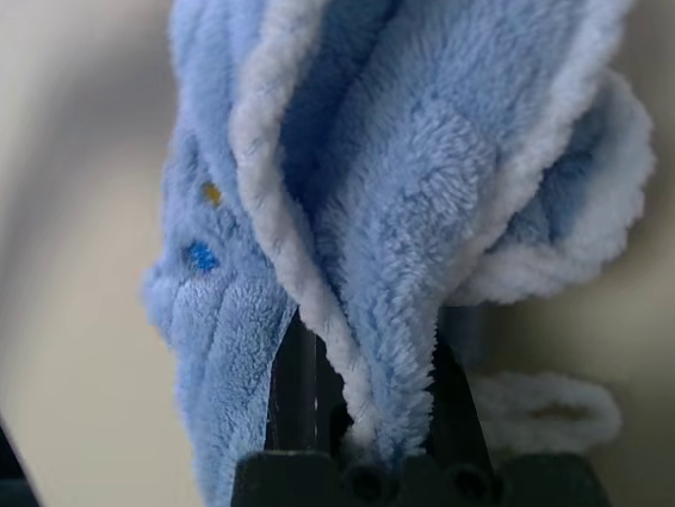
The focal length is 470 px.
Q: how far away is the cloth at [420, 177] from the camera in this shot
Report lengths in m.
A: Around 0.087 metres.
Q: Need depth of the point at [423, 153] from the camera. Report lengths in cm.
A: Depth: 8.7 centimetres.
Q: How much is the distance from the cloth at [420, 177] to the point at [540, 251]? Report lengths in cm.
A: It comes to 3.6 centimetres.
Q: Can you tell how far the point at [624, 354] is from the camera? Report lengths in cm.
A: 11.1 centimetres, roughly.
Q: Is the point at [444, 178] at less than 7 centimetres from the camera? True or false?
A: false
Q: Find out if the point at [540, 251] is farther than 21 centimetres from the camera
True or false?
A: false
